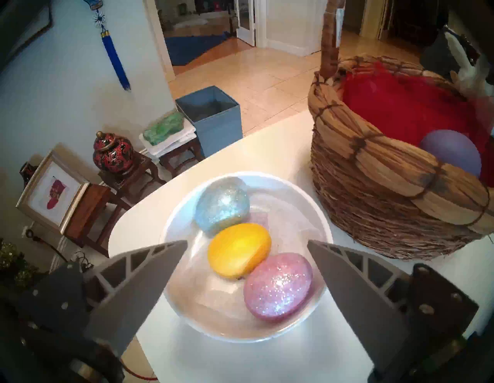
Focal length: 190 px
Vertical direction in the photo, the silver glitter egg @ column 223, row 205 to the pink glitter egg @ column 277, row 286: down.
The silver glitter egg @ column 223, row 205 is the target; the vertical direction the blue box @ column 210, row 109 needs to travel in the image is down.
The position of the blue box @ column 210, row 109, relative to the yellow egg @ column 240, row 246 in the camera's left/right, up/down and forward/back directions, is 28 centimetres left, 69 centimetres up and 129 centimetres forward.
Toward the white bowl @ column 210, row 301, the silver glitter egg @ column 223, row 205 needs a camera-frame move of 1 centimetre left, 8 centimetres down and 2 centimetres back.
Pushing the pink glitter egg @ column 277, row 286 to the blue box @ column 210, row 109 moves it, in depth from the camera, farther
